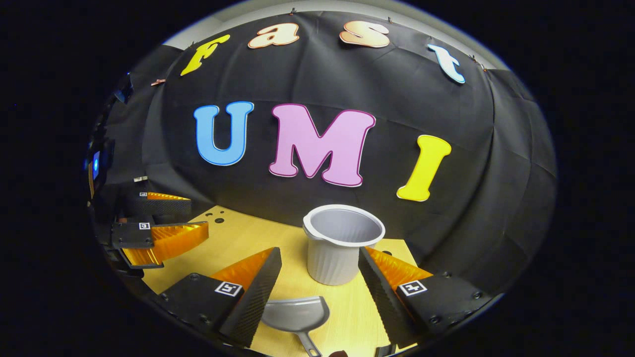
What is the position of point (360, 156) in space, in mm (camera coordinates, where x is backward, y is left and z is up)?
(-545, -149, 105)

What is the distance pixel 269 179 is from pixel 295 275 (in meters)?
0.446

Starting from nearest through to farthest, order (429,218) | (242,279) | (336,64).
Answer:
1. (242,279)
2. (336,64)
3. (429,218)

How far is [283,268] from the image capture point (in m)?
0.487

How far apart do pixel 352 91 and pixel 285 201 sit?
57.0 cm

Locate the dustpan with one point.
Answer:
[297,315]

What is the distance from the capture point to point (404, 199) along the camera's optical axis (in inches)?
23.44

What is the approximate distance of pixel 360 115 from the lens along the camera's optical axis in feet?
1.580

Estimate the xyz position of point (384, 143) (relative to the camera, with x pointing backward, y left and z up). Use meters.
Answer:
(-0.517, -0.234, 0.157)

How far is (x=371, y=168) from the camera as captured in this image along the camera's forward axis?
56.4 centimetres

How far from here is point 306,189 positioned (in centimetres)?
64.2

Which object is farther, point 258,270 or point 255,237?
point 255,237

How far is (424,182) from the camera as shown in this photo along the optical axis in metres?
0.543

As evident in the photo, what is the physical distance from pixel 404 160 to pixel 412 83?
1.134 feet

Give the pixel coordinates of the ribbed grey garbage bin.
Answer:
(343, 242)

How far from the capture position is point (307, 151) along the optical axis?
0.560 m

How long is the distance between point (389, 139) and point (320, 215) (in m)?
0.382

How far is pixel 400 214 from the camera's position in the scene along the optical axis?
62.9cm

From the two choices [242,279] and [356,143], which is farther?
[356,143]
